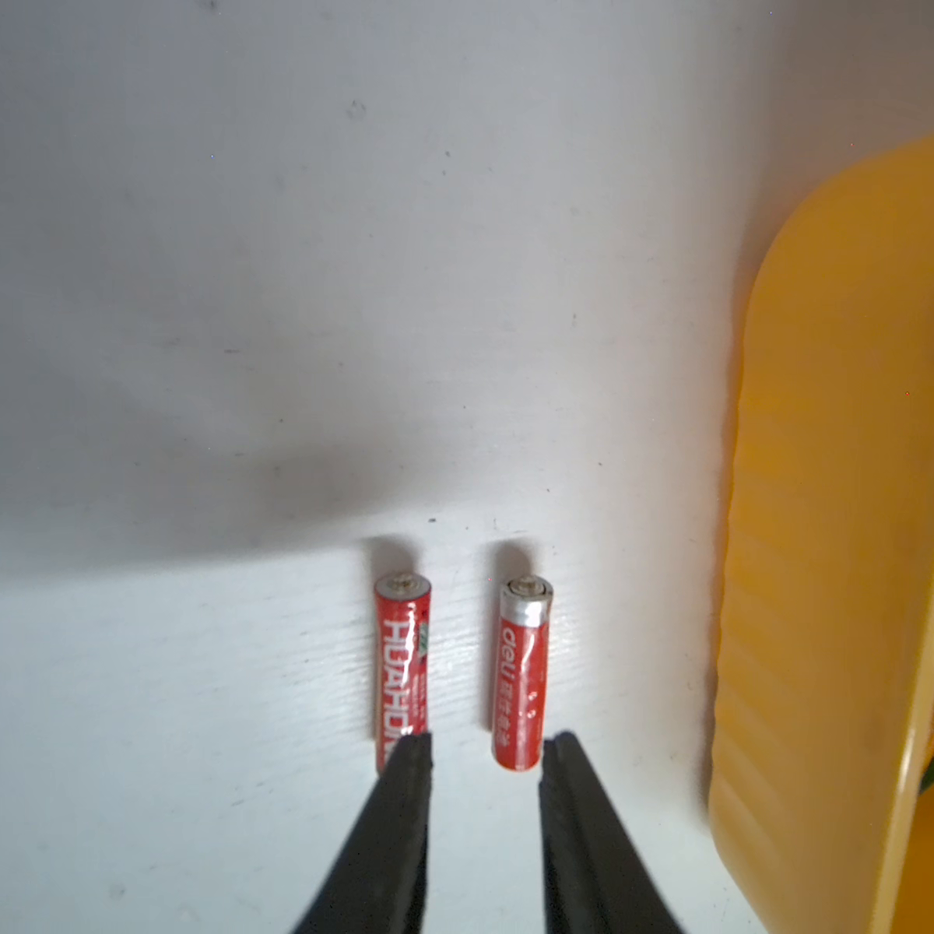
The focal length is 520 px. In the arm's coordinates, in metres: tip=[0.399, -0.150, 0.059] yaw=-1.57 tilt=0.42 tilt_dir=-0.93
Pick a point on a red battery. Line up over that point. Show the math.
Red battery: pixel (526, 595)
Where the gripper would land: (434, 631)
Offset right in the image ≈ 0.021 m
Offset up in the image ≈ 0.011 m
Image right, in the arm's axes = (cos(yaw), sin(yaw)) = (cos(-1.57), sin(-1.57)) = (0.001, -1.000)
Image up, in the arm's axes = (-sin(yaw), cos(yaw)) = (1.000, 0.001)
Move = offset right × image right + offset up × image up = 0.021 × (0.001, -1.000) + 0.011 × (1.000, 0.001) = (0.011, -0.021) m
New position = tip + move = (0.399, -0.150) + (0.011, -0.021) = (0.410, -0.171) m
Length of the move = √(0.011² + (-0.021)²) = 0.024 m
Already lined up (within 0.02 m)? 0.024 ≥ 0.02, so no
